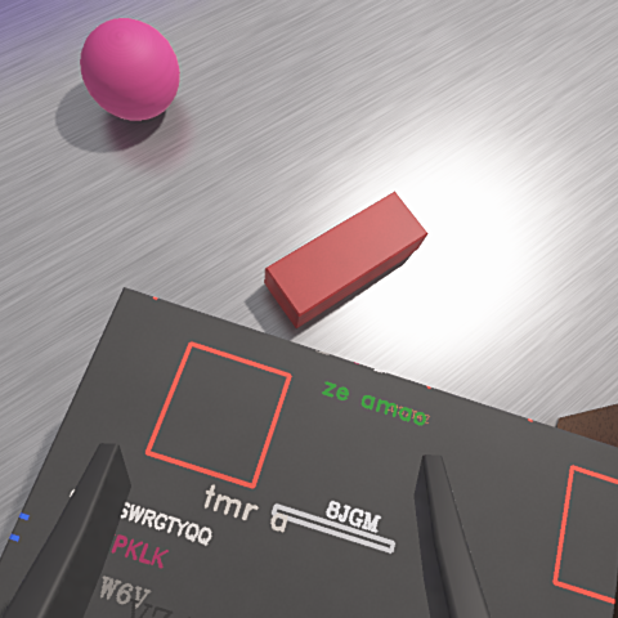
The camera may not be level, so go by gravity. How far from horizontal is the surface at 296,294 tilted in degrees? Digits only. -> 0
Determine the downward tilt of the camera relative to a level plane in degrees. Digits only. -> 72
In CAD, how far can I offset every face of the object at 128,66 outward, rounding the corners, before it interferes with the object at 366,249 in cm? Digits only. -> 9
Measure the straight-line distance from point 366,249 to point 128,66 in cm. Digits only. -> 13
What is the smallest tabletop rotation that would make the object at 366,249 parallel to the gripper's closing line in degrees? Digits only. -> 37
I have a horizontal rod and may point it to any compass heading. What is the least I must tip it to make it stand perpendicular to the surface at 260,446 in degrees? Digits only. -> 90
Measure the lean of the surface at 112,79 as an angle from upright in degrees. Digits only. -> 39
